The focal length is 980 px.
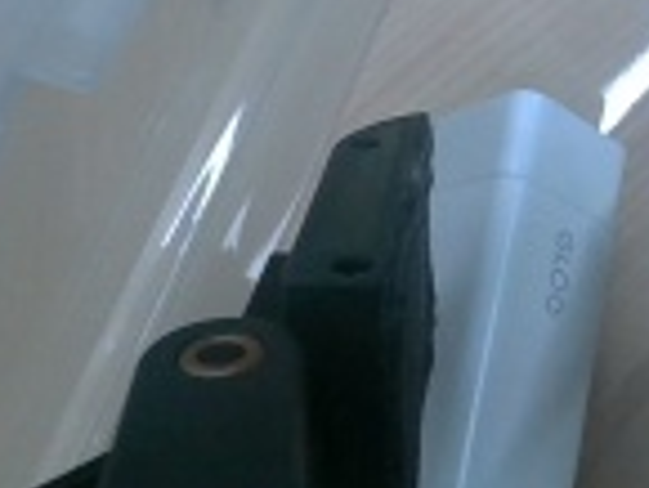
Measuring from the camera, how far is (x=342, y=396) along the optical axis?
3.10 inches

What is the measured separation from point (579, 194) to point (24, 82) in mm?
105

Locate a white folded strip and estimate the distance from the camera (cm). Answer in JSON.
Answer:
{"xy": [534, 284], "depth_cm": 10.0}

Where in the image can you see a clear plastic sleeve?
(203,38)

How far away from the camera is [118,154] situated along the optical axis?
163 millimetres

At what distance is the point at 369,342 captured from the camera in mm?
77

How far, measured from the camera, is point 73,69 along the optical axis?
17.2 cm

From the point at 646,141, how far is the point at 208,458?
9.4 cm

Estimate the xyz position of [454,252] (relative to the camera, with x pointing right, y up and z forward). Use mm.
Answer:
(14, -1, 106)

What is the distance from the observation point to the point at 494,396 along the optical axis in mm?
95

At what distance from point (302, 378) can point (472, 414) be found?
28 millimetres

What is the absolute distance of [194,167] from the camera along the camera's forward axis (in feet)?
0.516

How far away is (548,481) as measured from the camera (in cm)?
9.7

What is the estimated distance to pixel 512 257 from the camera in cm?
10.0

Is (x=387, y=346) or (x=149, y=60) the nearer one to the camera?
(x=387, y=346)

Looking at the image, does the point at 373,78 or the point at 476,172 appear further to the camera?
the point at 373,78

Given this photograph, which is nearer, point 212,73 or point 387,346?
point 387,346

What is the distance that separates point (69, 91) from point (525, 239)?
0.321 ft

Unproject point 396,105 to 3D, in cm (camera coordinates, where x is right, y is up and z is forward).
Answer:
(1.1, 2.2, 15.1)
